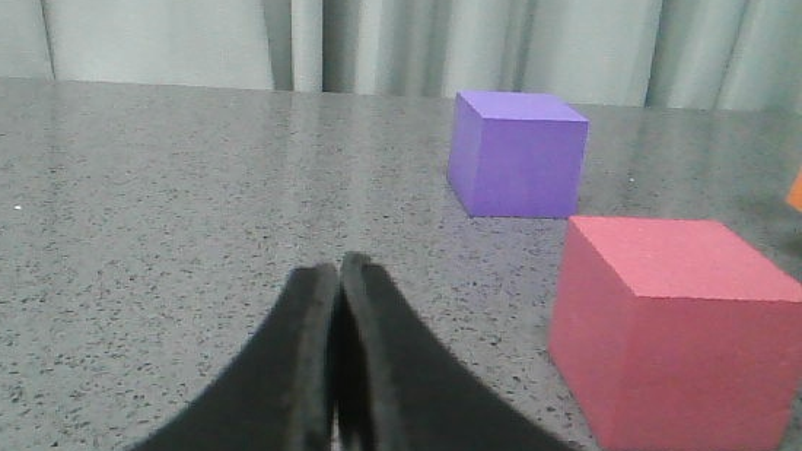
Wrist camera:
Question: Does the width of the purple cube at (x=518, y=142) exceed 50 mm?
Answer: yes

Question: Give me the direct distance from the purple cube at (x=518, y=142) to the pink-red cube at (x=677, y=330).
Answer: roughly 186 mm

Question: closer to camera: the purple cube at (x=518, y=142) or the pink-red cube at (x=677, y=330)?
Answer: the pink-red cube

